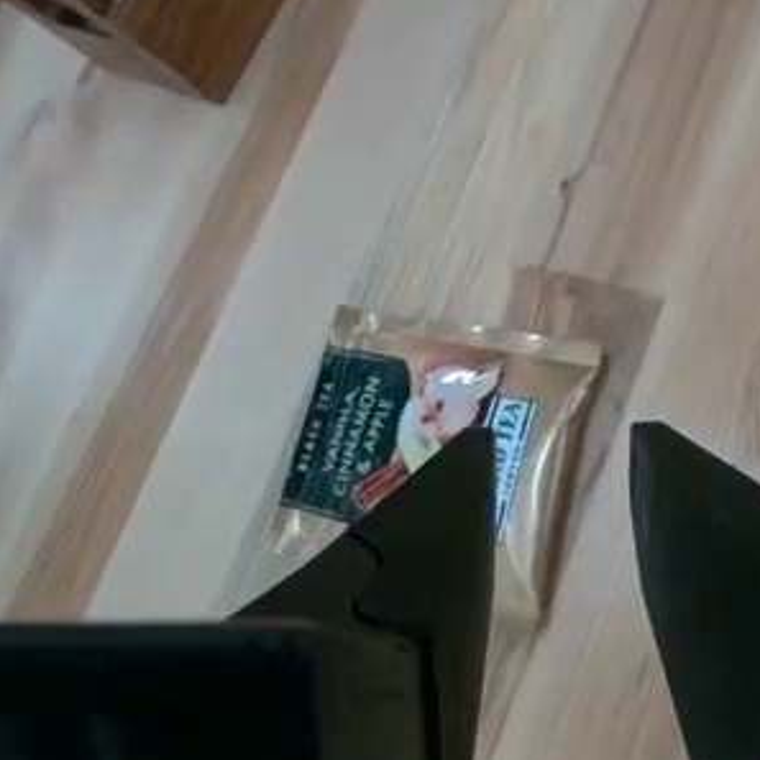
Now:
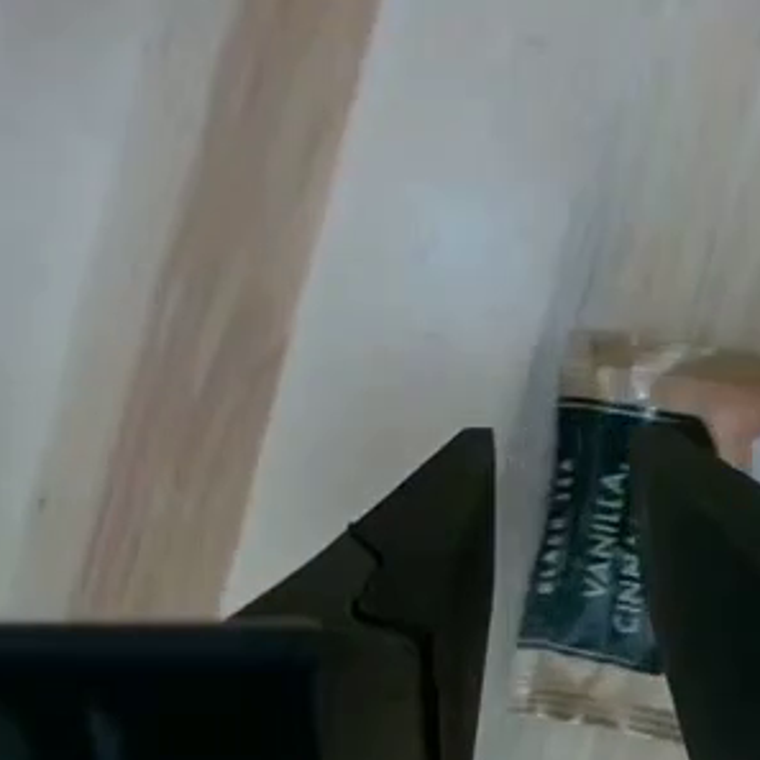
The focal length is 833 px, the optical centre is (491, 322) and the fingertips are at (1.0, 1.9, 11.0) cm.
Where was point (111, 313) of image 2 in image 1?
[136, 312]
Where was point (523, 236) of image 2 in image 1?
[337, 261]
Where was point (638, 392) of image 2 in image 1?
[365, 343]
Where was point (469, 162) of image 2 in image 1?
[321, 223]
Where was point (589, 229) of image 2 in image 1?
[374, 255]
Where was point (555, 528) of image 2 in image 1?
[314, 427]
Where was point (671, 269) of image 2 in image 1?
[411, 276]
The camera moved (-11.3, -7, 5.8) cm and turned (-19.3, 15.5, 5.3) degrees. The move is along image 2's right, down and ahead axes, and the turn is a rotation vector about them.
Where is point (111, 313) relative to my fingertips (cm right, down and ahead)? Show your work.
Same point in image 1: (136, 312)
Lens distortion: small
With the camera's turn undone = (136, 312) rotated by (19.3, -15.5, -5.3) degrees = (-225, 43)
Parallax in x = -225 - 111 = -336 px
Pixels from centre = -225 - 491 = -716 px
Depth = (focal length * move right - pixels from centre * move ahead) / parallax = (833 * (-11.3) - (-716) * 5.8) / (-336) = (-9412.9 - (-4152.8)) / (-336) = -5260.1 / (-336) = 15.7 cm
Right of the camera = (x - centre x) * depth / focal length = (111 - 491) * 15.7 / 833 = -7.2 cm
Down from the camera = (y - centre y) * depth / focal length = (313 - 322) * 15.7 / 833 = -0.2 cm
Offset = (right, down, depth) - fingertips = (-7.2, -0.2, 15.7) - (1.0, 1.9, 11.0) = (-8.2, -2.1, 4.7) cm
Is that point where the fingertips would close? no
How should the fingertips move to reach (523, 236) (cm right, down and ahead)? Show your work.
Same point in image 1: (337, 261)
Lens distortion: small
With the camera's turn undone = (337, 261) rotated by (19.3, -15.5, -5.3) degrees = (36, -34)
Parallax in x = 36 - 523 = -487 px
Pixels from centre = 36 - 491 = -455 px
Depth = (focal length * move right - pixels from centre * move ahead) / parallax = (833 * (-11.3) - (-455) * 5.8) / (-487) = (-9412.9 - (-2639)) / (-487) = -6773.9 / (-487) = 13.9 cm
Right of the camera = (x - centre x) * depth / focal length = (523 - 491) * 13.9 / 833 = 0.5 cm
Down from the camera = (y - centre y) * depth / focal length = (236 - 322) * 13.9 / 833 = -1.4 cm
Offset = (right, down, depth) - fingertips = (0.5, -1.4, 13.9) - (1.0, 1.9, 11.0) = (-0.5, -3.3, 2.9) cm
Is that point where the fingertips would close? no
